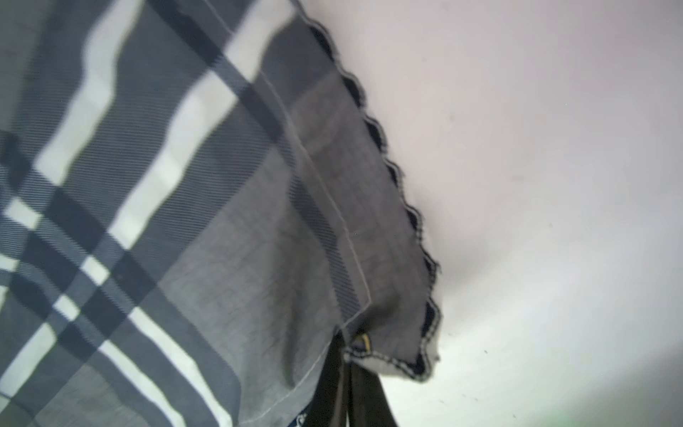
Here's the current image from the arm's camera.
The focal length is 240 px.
How do point (245, 137) and point (92, 378) compare, which is closer to the camera?
Answer: point (245, 137)
How far into the scene is point (59, 57), counting from the camera?
Answer: 0.092 m
depth of point (59, 58)
Answer: 0.092 m
